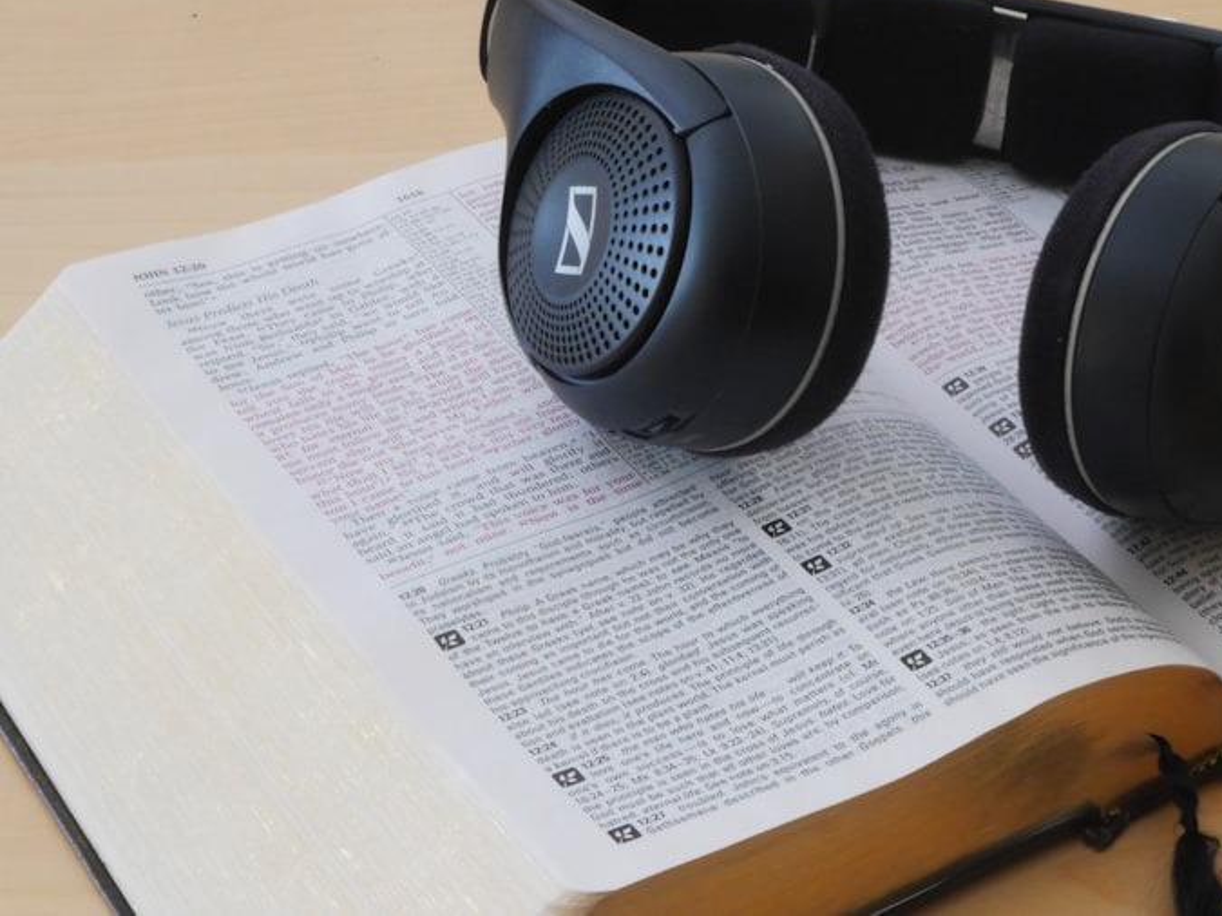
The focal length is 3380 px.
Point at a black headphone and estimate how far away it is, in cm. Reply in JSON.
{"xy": [792, 238], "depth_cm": 62.4}
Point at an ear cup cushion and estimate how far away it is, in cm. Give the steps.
Position in the image: (857, 250)
Edge pixels: (828, 84), (839, 402)
Span in the image = √((839 − 828)² + (402 − 84)²) = 318 px
True span ≈ 6.0 cm
Depth = focal length × true span / span in the image = 3380 × 6.0 / 318 = 63.8 cm
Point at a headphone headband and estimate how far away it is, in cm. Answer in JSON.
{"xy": [927, 49], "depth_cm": 75.8}
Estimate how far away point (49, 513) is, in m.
0.66
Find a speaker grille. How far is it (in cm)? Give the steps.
Position in the image: (596, 236)
Edge pixels: (563, 373), (629, 95)
Span in the image = √((629 − 563)² + (373 − 95)²) = 286 px
True span ≈ 5.4 cm
Depth = focal length × true span / span in the image = 3380 × 5.4 / 286 = 63.8 cm
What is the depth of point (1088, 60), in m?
0.74
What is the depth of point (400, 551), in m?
0.64
